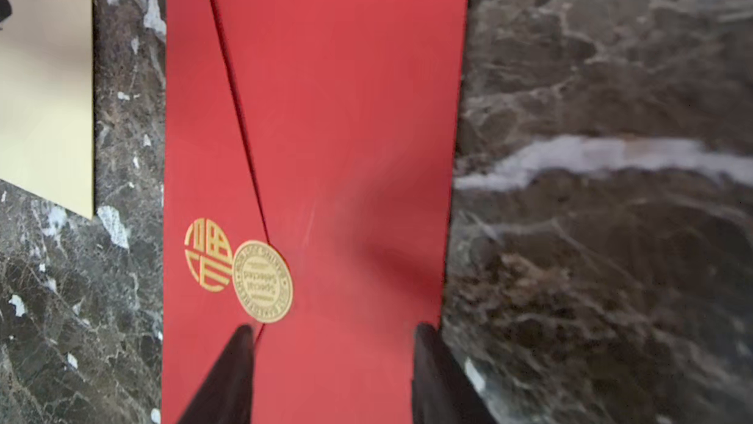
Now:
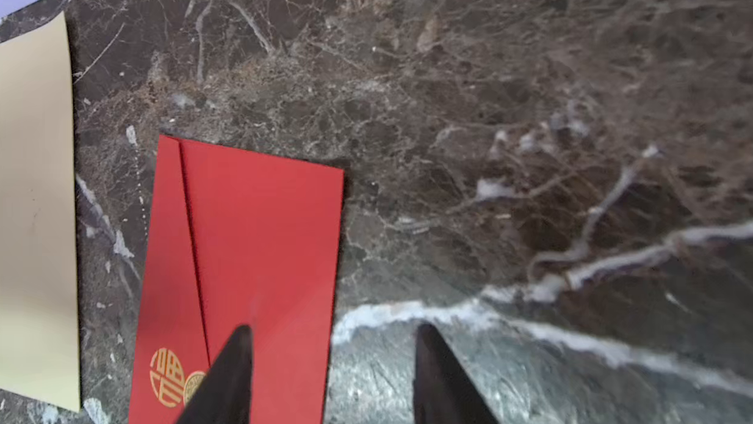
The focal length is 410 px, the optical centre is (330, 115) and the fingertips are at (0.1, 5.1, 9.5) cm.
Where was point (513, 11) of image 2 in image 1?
out of view
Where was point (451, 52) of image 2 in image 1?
out of view
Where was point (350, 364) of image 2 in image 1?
[517, 224]
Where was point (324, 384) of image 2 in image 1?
[443, 253]
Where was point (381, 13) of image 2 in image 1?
out of view
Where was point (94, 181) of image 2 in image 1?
out of view
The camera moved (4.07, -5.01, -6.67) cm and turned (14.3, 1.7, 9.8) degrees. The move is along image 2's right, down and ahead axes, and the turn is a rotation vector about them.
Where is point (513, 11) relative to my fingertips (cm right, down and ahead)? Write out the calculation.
In image 1: out of view, so can't triangulate
Estimated depth ≈ 14.2 cm
Right of the camera ≈ 6.3 cm
Down from the camera ≈ -3.3 cm
Offset = (right, down, depth) − fingertips = (6.3, -3.3, 14.2) − (0.1, 5.1, 9.5) = (6.2, -8.4, 4.7) cm
Between the fingers? no
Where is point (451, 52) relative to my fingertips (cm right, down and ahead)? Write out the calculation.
In image 1: out of view, so can't triangulate
Estimated depth ≈ 15.1 cm
Right of the camera = (x − centre x) × depth ÷ focal length = (451 − 330) × 15.1 ÷ 410 = 4.5 cm
Down from the camera = (y − centre y) × depth ÷ focal length = (52 − 115) × 15.1 ÷ 410 = -2.3 cm
Offset = (right, down, depth) − fingertips = (4.5, -2.3, 15.1) − (0.1, 5.1, 9.5) = (4.4, -7.4, 5.6) cm
Between the fingers? no
